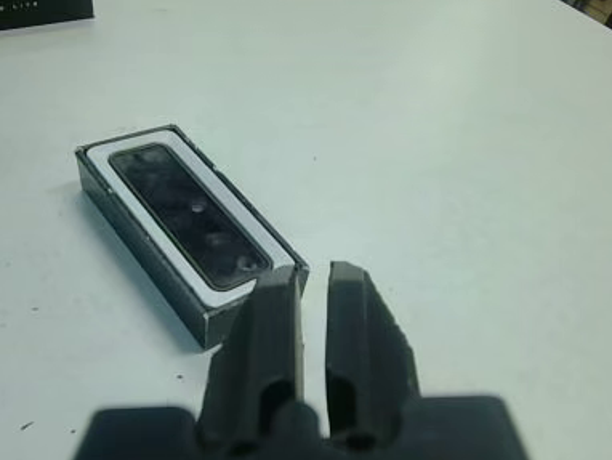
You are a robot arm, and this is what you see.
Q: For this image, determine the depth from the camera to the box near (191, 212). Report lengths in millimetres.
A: 198
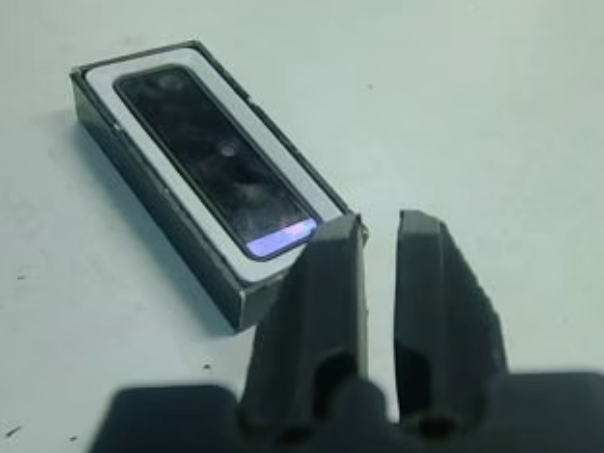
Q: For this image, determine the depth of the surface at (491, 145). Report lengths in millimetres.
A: 253
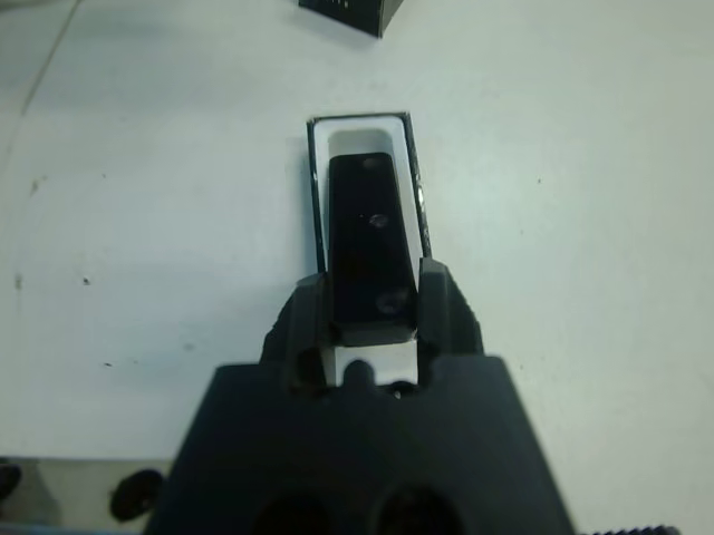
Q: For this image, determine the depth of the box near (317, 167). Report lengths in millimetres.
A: 146
